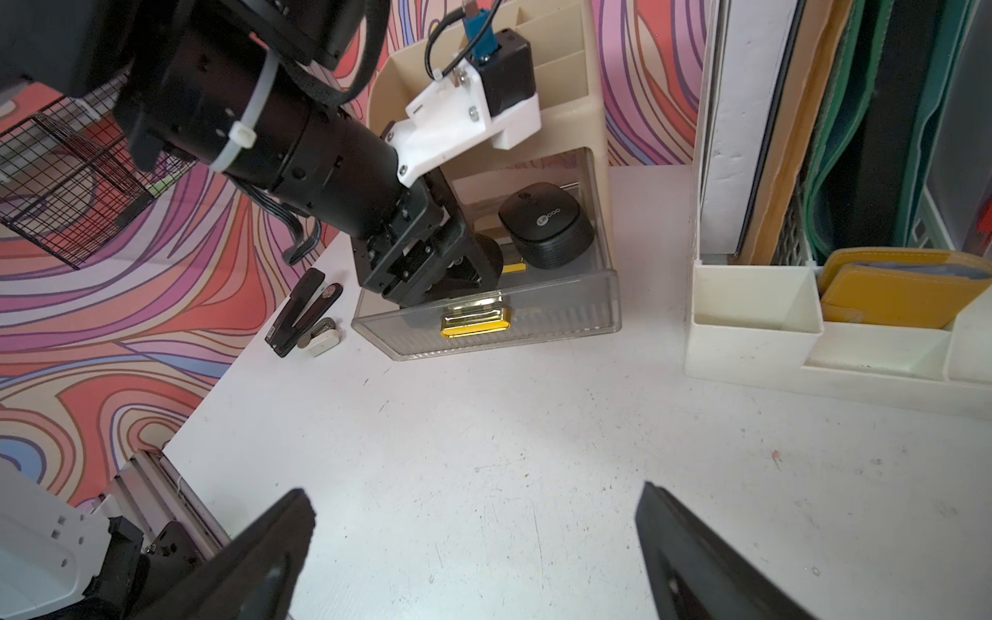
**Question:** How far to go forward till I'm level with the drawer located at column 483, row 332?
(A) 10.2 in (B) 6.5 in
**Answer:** B

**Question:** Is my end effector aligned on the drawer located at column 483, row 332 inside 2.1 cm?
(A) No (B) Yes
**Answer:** A

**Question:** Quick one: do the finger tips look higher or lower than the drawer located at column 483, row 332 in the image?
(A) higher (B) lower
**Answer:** B

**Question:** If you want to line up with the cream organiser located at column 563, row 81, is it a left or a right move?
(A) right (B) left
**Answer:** A

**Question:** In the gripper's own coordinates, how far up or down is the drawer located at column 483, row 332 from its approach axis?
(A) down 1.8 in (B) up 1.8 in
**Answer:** A

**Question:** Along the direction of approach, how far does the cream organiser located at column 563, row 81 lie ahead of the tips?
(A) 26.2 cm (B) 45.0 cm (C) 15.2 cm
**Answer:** A

